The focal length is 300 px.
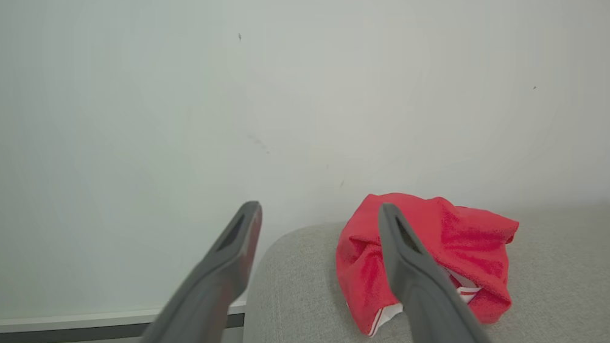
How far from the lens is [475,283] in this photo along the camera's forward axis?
0.764 ft

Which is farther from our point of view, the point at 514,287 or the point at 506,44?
the point at 506,44

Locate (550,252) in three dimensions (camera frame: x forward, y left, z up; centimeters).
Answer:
(33.5, -30.2, -9.9)

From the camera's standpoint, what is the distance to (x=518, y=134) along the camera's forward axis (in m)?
0.585

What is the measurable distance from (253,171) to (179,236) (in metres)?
0.189

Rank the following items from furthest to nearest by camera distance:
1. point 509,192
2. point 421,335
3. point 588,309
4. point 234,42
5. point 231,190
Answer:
point 509,192 → point 231,190 → point 234,42 → point 588,309 → point 421,335

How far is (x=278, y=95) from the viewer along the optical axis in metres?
0.494

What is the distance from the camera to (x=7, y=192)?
0.483 metres

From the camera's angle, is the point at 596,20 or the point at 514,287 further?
the point at 596,20

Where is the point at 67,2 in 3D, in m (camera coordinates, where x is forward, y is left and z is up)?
(0.410, 0.315, 0.224)

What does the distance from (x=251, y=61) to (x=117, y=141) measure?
0.245 metres

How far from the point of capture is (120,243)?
0.547 metres

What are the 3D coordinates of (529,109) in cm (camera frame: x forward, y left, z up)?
(56.6, -44.6, 12.5)

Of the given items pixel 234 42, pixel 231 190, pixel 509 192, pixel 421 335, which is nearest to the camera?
pixel 421 335

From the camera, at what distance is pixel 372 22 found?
1.551 ft

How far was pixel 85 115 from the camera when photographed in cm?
46.1

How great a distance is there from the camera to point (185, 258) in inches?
22.81

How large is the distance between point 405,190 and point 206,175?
38.4 centimetres

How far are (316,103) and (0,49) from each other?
1.462ft

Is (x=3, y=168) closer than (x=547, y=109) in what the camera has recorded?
Yes

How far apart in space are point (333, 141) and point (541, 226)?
0.346m

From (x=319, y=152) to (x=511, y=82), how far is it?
386 millimetres

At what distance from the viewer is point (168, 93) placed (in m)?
0.469
